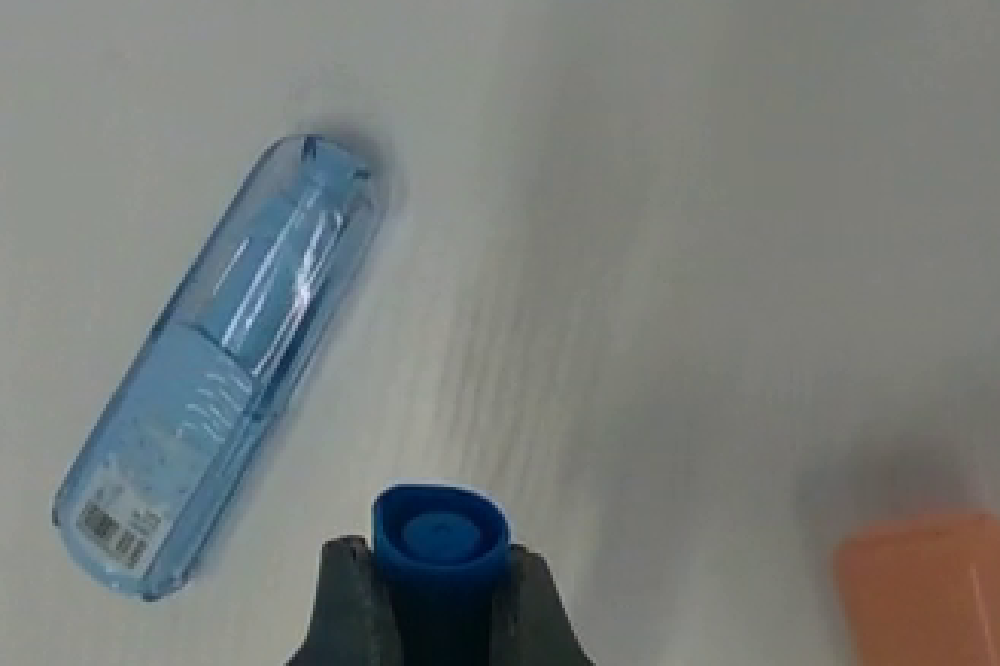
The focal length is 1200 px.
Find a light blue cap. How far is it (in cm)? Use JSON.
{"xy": [220, 369], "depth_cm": 19.0}
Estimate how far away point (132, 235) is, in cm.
20.4
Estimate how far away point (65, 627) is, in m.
0.222
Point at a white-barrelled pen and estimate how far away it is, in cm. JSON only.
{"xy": [442, 564], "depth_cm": 12.6}
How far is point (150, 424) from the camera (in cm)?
19.5
